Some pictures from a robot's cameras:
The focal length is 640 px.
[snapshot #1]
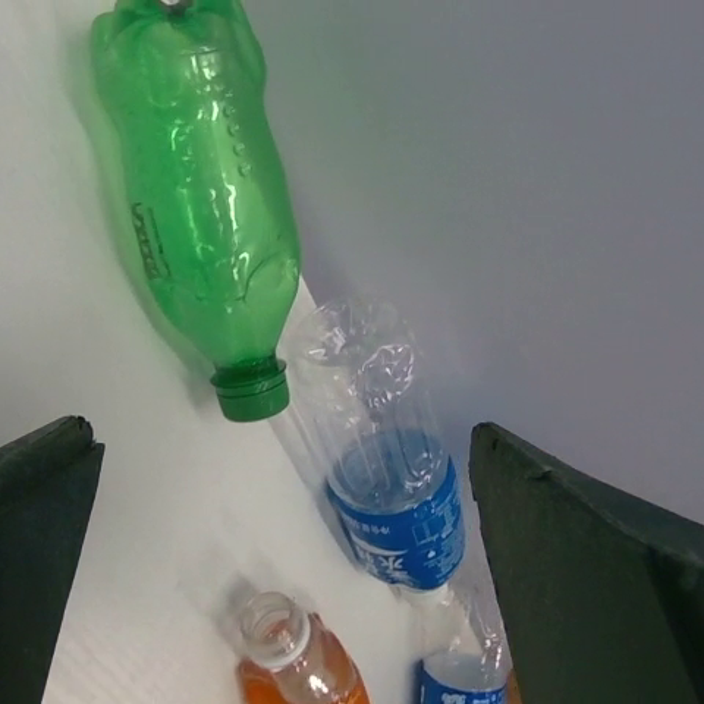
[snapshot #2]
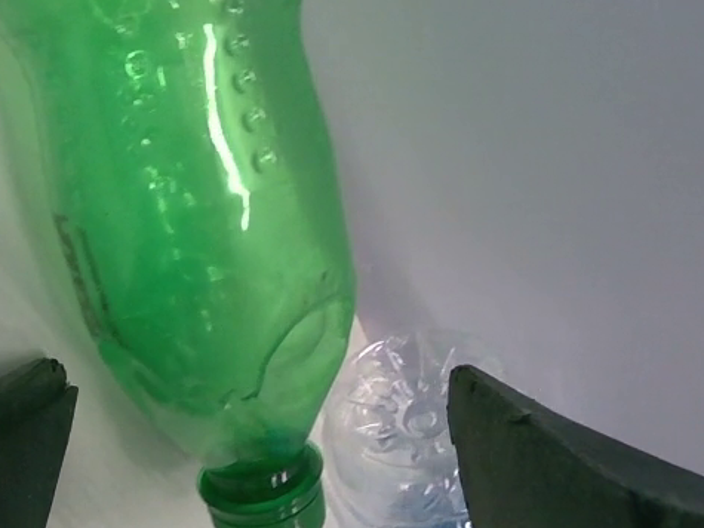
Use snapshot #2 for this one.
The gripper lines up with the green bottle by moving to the left.
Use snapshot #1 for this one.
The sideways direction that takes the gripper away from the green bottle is right.
